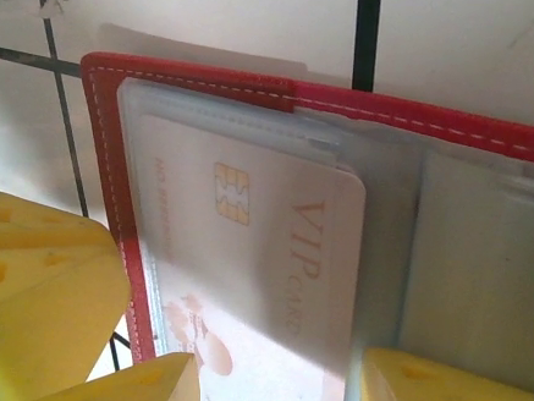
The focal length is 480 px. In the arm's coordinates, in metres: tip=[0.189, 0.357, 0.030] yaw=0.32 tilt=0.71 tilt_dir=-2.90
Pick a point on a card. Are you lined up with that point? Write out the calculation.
Card: at (243, 252)
Spot straight below the gripper: (300, 356)
Error right in the image ≈ -0.014 m
Error up in the image ≈ 0.019 m
Image right, in the arm's axes = (cos(yaw), sin(yaw)) = (cos(0.32), sin(0.32)) = (0.949, 0.315)
Image up, in the arm's axes = (-sin(yaw), cos(yaw)) = (-0.315, 0.949)
Move = error right × image right + error up × image up = -0.014 × (0.949, 0.315) + 0.019 × (-0.315, 0.949) = (-0.019, 0.014) m
Target = tip + move = (0.189, 0.357) + (-0.019, 0.014) = (0.170, 0.371) m
Length of the move = √((-0.019)² + 0.014²) = 0.024 m
Lined up (within 0.02 m)? 0.024 ≥ 0.02, so no
